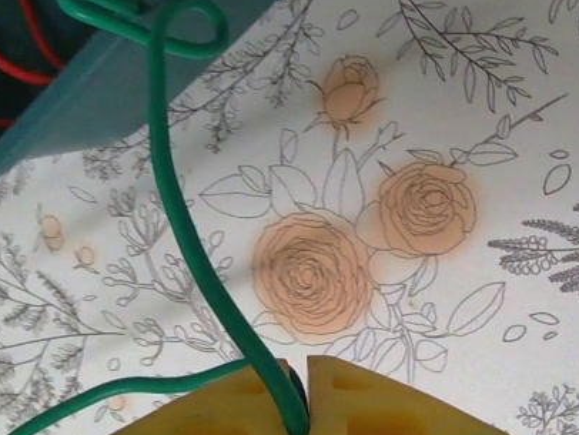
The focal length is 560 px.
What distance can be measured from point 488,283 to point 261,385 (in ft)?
0.29

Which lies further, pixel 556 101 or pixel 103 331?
pixel 103 331

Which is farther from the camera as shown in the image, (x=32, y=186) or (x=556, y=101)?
(x=32, y=186)

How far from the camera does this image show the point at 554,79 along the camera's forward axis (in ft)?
0.44

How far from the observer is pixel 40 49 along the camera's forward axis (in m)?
0.19

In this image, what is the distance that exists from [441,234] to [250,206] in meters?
0.06

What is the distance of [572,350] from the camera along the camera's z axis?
0.471 feet

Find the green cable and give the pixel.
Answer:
(171,208)

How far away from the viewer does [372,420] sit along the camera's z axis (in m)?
0.07

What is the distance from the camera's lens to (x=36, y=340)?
0.743ft

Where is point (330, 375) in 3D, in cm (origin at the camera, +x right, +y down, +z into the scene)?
(0.6, 2.3, 8.5)

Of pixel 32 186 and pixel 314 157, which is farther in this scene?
pixel 32 186

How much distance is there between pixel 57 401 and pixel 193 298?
0.08 meters

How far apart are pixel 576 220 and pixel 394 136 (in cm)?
5.1

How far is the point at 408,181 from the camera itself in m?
0.15

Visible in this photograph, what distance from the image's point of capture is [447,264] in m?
0.15

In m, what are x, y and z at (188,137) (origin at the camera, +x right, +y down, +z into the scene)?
(-0.033, -0.026, 0.182)

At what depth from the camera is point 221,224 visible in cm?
18.2
